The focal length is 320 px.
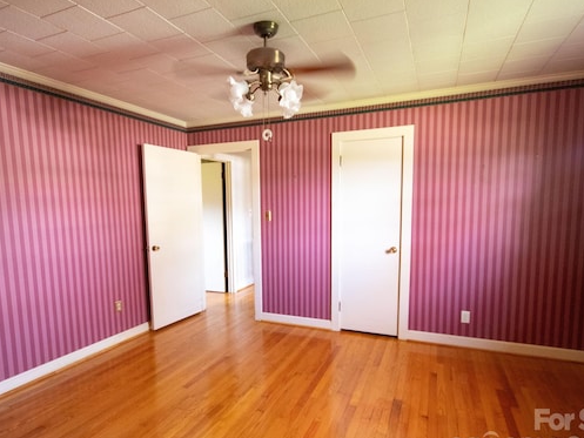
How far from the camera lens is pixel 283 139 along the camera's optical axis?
11.7ft

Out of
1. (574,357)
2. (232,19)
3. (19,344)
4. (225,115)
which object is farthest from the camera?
(225,115)

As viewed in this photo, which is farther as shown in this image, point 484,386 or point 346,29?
point 484,386

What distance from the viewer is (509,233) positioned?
2.86 m

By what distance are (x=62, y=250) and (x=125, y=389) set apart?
1.25 meters

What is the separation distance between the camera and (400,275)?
3214 mm

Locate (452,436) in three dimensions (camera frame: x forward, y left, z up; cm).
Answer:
(188, -94, -127)

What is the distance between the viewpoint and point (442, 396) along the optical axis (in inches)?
89.5

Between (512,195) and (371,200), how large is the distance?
3.85 ft

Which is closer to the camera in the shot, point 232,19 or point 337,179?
point 232,19

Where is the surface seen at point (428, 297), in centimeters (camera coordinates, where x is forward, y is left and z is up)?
(313, -131, -76)

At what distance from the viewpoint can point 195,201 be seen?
3.90m

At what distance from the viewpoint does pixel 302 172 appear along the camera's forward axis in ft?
11.5

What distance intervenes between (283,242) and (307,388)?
5.38 ft

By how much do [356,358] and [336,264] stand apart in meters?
0.96

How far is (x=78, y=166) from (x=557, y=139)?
159 inches

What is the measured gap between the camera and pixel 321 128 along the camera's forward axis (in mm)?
3422

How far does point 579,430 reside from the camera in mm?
1965

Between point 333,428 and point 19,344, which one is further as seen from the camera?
point 19,344

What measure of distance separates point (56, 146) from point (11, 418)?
2.00 metres

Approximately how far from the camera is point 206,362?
274 cm

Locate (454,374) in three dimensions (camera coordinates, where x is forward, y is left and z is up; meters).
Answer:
(2.57, -1.28, -1.23)

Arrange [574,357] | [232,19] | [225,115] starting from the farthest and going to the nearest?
[225,115], [574,357], [232,19]
